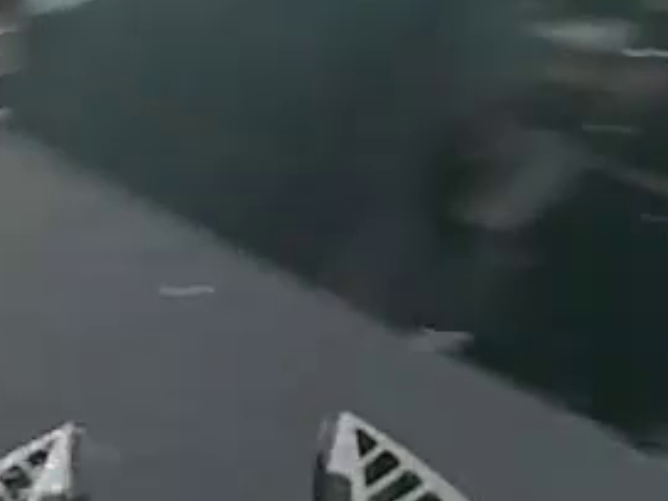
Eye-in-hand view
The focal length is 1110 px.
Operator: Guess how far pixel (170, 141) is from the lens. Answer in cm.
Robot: 84.3 centimeters
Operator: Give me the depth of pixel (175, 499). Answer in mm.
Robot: 399 millimeters
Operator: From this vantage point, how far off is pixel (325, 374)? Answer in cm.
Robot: 48.5 centimeters
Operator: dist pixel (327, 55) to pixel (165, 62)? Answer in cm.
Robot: 13.1 centimeters
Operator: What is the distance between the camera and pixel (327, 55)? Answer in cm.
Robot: 76.9 centimeters
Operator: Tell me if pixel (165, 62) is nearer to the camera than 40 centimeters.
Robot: No
